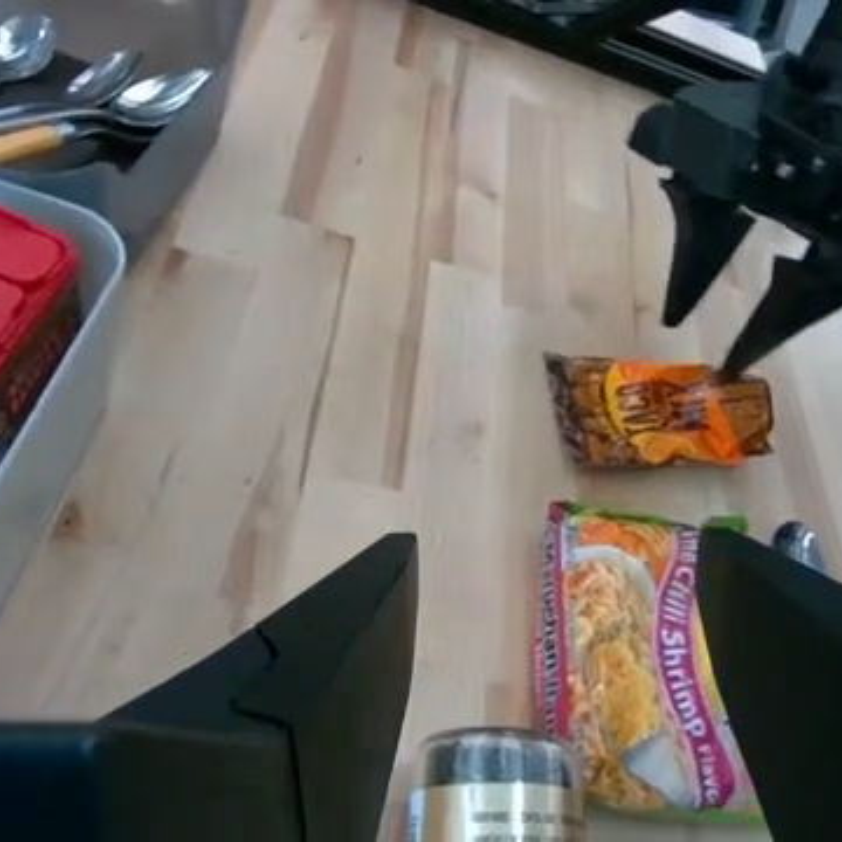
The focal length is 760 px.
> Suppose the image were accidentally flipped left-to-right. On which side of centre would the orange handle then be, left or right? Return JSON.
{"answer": "right"}
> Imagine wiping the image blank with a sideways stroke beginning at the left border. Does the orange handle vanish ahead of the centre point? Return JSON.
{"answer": "yes"}
